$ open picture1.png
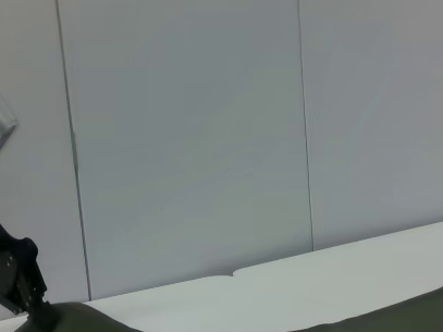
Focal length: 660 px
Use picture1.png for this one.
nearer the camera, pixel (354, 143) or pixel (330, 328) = pixel (330, 328)
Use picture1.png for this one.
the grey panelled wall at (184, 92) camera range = 37.8 inches
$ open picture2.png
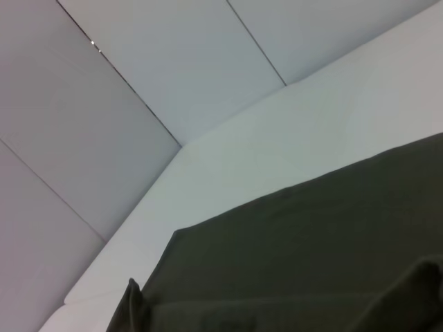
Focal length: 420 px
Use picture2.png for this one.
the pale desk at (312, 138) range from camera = 26.7 inches
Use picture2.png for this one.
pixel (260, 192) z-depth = 25.5 inches
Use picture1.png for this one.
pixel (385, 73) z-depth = 45.8 inches
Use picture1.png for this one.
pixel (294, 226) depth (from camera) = 42.4 inches
